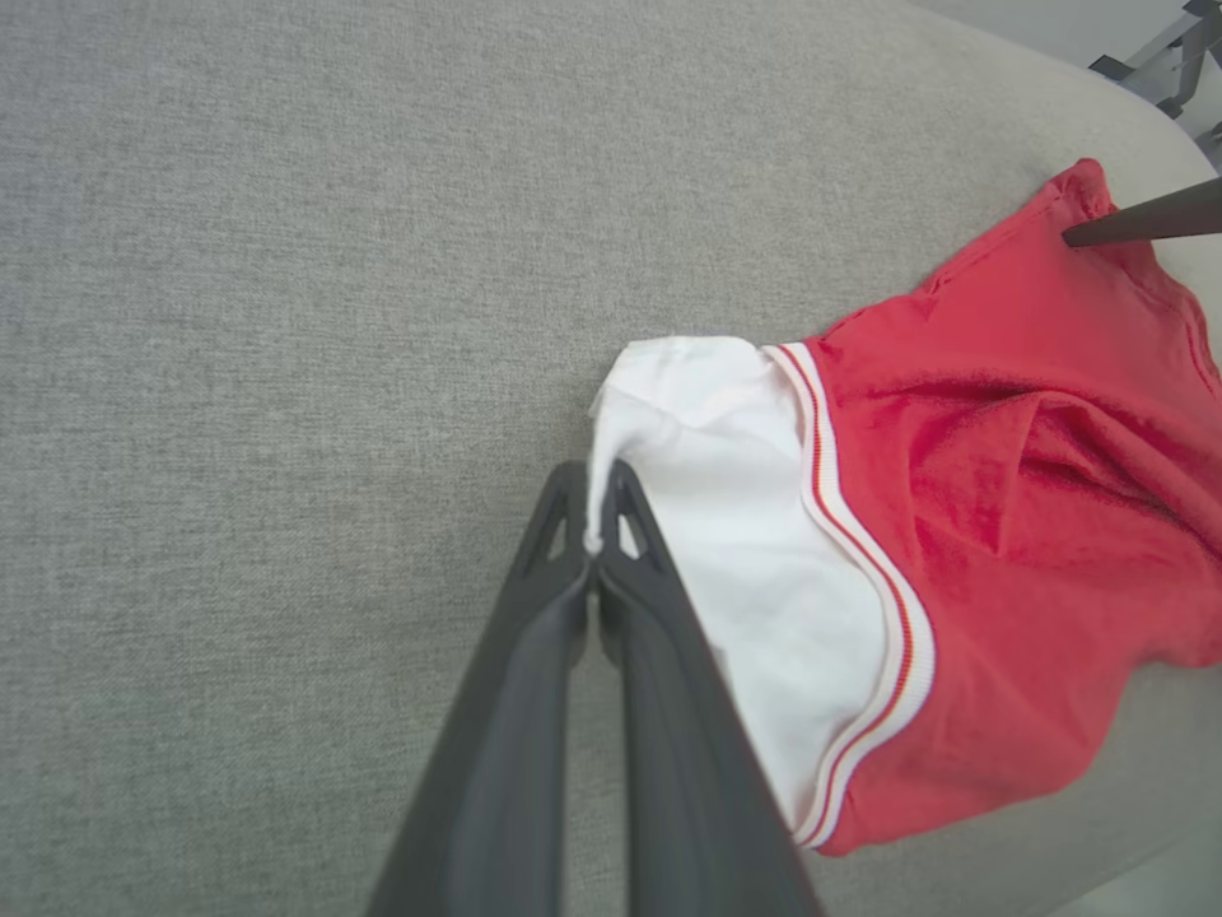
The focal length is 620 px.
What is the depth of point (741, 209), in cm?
23.6
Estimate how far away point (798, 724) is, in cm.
15.2
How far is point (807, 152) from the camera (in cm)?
26.3
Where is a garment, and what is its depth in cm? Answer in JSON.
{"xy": [1064, 524], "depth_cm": 23.3}
